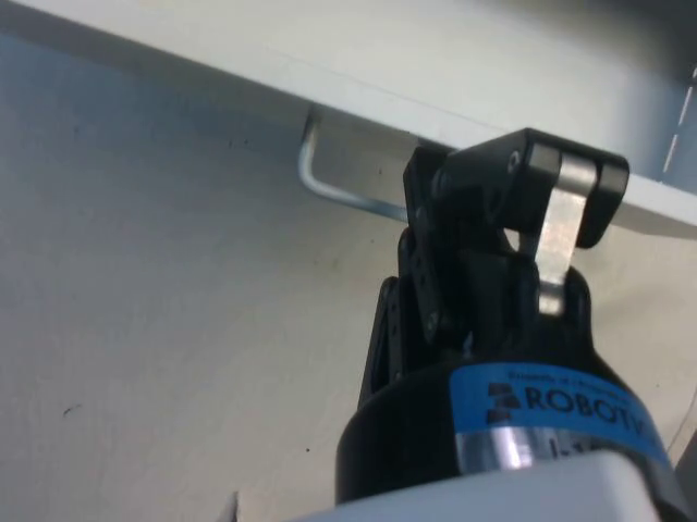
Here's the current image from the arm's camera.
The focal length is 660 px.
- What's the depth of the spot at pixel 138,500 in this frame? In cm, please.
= 56.0
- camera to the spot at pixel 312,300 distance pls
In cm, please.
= 57.2
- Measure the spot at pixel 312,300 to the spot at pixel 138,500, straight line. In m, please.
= 0.221
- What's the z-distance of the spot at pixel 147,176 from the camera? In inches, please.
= 21.0
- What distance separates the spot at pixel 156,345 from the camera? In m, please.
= 0.549
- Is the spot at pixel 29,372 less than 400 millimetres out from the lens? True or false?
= False
